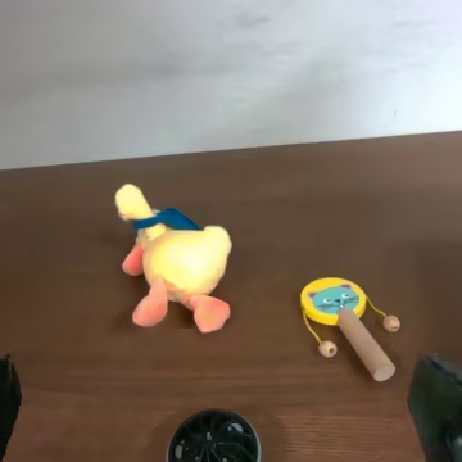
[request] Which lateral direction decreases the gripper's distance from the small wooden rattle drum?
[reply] right
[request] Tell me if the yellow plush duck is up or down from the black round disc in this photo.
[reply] up
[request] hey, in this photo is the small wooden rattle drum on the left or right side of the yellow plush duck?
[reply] right
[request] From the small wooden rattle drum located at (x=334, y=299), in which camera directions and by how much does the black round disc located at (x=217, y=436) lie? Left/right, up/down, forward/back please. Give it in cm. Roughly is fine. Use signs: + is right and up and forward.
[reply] (-9, -6, -9)
